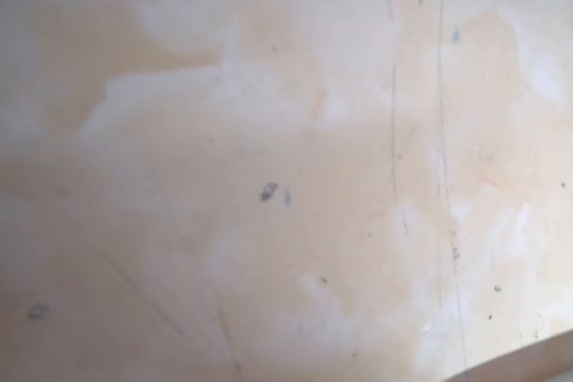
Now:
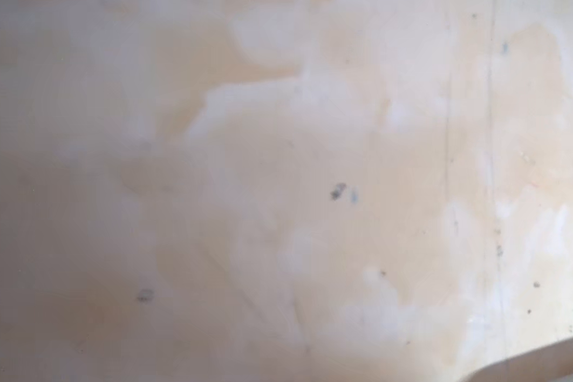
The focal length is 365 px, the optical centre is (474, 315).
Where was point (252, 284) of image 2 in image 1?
[170, 296]
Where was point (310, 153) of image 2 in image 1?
[235, 150]
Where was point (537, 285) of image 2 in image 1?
[498, 289]
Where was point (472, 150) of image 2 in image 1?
[422, 147]
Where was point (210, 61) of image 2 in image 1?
[110, 46]
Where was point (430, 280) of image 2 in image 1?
[378, 286]
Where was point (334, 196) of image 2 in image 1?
[264, 197]
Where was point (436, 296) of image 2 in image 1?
[385, 304]
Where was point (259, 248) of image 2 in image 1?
[176, 256]
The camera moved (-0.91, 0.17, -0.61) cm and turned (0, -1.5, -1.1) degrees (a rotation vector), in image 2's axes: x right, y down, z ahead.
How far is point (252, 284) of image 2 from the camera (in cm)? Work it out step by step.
Same point in image 1: (170, 296)
Lens distortion: small
Without the rotation = (170, 296) rotated by (0, 1.5, 1.1) degrees = (186, 291)
Parallax in x = 186 - 252 = -66 px
Pixels from centre = 186 - 474 = -288 px
Depth = (focal length * move right - pixels from centre * move ahead) / parallax = (365 * (-0.91) - (-288) * (-0.61)) / (-66) = (-332.15 - 175.68) / (-66) = -507.83 / (-66) = 7.7 cm
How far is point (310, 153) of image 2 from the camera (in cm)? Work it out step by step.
Same point in image 1: (235, 150)
Lens distortion: small, but non-square pixels can throw off triangulation
Estimated depth ~ 7.9 cm
